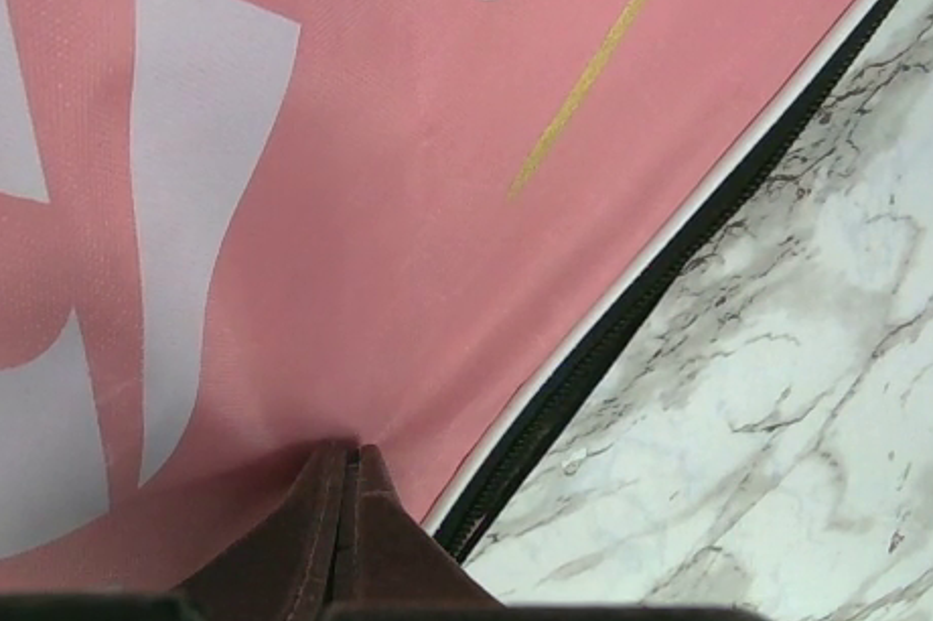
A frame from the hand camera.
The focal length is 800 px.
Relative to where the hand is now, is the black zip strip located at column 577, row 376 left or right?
Right.
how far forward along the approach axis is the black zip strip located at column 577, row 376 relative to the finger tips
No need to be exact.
About 2 cm.
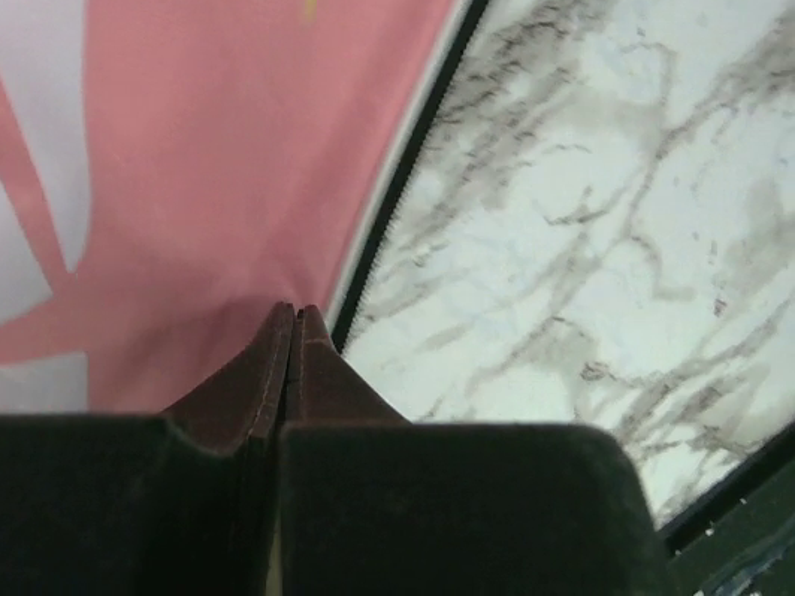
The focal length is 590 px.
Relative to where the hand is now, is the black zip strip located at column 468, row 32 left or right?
Right.
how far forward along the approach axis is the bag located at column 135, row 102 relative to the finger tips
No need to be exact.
About 1 cm.
